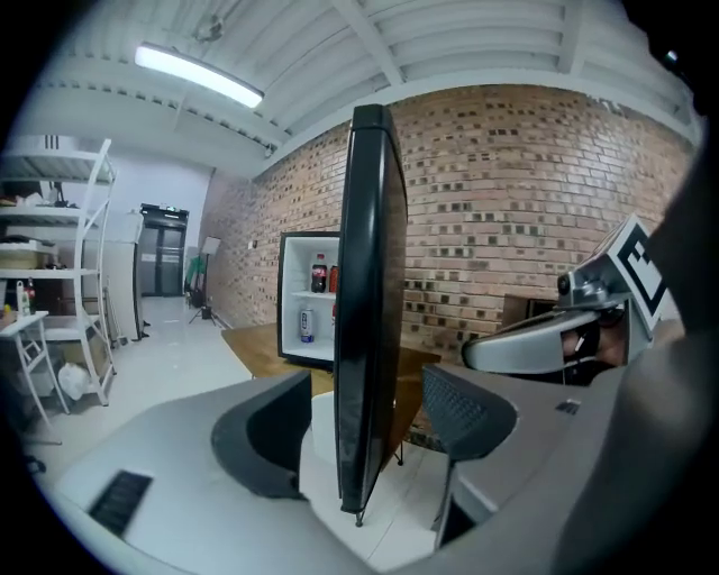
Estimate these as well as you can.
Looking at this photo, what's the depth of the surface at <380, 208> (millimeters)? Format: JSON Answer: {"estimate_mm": 108}
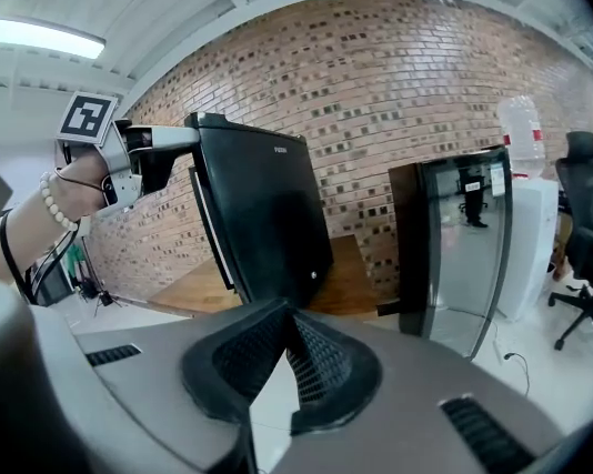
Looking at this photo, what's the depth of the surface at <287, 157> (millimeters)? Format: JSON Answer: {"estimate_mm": 431}
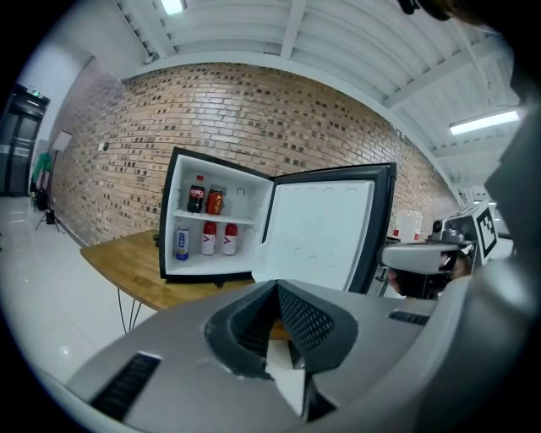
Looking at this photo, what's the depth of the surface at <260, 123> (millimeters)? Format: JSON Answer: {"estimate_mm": 918}
